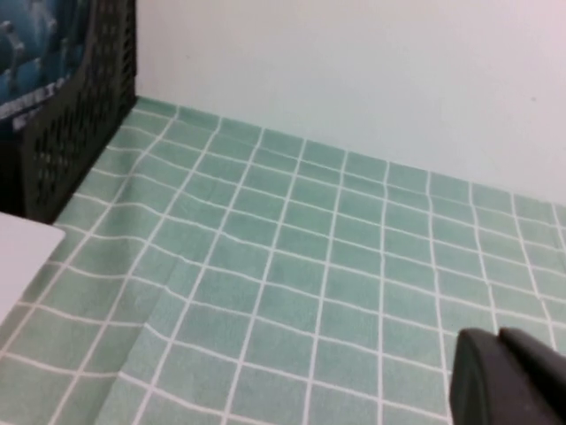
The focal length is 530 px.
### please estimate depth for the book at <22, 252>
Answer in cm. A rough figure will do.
About 31 cm

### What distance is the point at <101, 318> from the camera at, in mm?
About 351 mm

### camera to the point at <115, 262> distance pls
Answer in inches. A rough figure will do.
About 15 in

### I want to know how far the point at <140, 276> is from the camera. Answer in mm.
About 383 mm

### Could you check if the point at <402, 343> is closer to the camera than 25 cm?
Nope

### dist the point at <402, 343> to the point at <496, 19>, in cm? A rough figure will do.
About 30 cm

